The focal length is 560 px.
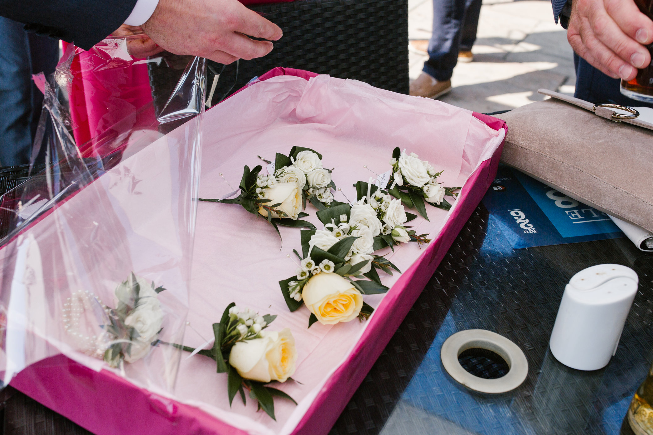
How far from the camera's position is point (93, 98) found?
1026mm

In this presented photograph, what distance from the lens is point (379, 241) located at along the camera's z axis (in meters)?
0.91

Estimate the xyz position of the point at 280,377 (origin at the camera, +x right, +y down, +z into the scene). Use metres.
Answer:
(-0.05, 0.18, 0.64)

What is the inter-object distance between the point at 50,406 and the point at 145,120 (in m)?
0.47

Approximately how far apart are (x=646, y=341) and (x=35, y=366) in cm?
81

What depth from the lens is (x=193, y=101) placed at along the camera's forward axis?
0.97m

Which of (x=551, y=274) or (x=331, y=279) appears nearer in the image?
(x=331, y=279)

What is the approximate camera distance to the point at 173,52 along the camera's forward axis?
95cm

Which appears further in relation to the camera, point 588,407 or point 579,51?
point 579,51

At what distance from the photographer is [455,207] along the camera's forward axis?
36.6 inches

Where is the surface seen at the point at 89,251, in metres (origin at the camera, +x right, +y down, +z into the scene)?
(-0.30, 0.04, 0.71)

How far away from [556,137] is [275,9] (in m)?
0.71

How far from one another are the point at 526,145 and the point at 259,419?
754 millimetres

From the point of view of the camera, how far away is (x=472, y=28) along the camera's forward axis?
3.54 meters

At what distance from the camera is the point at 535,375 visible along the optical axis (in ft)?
2.48

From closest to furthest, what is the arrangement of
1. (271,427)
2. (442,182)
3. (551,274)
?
(271,427), (551,274), (442,182)

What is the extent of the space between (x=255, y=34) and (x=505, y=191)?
1.90 feet

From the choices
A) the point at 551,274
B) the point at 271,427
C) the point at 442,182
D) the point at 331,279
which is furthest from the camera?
the point at 442,182

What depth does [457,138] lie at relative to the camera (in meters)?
1.13

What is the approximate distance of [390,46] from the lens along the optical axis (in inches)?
59.2

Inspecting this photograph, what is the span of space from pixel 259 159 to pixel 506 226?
19.8 inches

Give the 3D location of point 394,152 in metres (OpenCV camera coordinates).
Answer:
(0.13, -0.12, 1.05)

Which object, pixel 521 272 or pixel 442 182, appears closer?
pixel 521 272
